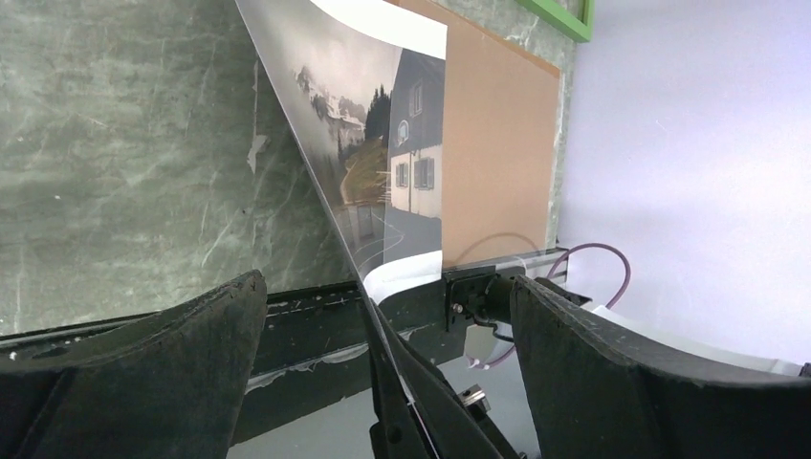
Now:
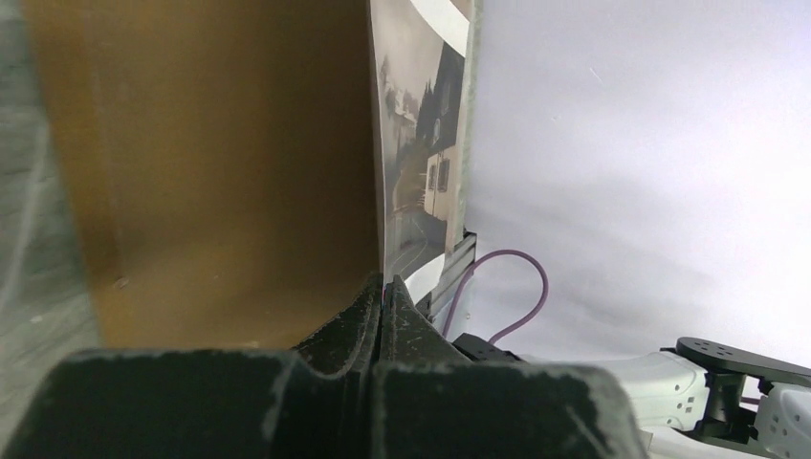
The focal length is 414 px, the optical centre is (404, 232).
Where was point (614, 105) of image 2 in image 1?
[676, 143]
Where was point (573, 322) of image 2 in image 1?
[652, 322]
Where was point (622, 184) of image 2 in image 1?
[687, 202]
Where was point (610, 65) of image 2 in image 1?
[671, 115]
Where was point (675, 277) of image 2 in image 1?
[741, 280]
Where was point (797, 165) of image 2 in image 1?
out of view
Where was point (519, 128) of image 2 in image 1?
[603, 164]
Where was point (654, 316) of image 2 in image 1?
[725, 316]
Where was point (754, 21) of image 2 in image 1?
[783, 77]
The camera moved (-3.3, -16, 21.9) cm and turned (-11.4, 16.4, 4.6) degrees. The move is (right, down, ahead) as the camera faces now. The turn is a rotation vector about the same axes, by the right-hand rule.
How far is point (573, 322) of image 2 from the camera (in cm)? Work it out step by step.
Same point in image 1: (652, 322)
Lens distortion: small
Without the rotation = (652, 322) rotated by (11.4, -16.4, -4.6) degrees = (511, 219)
Disparity in y = 219 - 322 = -103 px
Pixels from centre = 219 - 232 = -13 px
Depth = (focal length · move down - pixels from centre · move ahead) / disparity = (414 · (-16) - (-13) · 21.9) / (-103) = (-6624 - (-284.7)) / (-103) = -6339.3 / (-103) = 61.5 cm
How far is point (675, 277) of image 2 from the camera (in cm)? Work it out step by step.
Same point in image 1: (741, 280)
Lens distortion: small
Without the rotation = (741, 280) rotated by (11.4, -16.4, -4.6) degrees = (577, 177)
Disparity in y = 177 - 277 = -100 px
Pixels from centre = 177 - 232 = -55 px
Depth = (focal length · move down - pixels from centre · move ahead) / disparity = (414 · (-16) - (-55) · 21.9) / (-100) = (-6624 - (-1204.5)) / (-100) = -5419.5 / (-100) = 54.2 cm
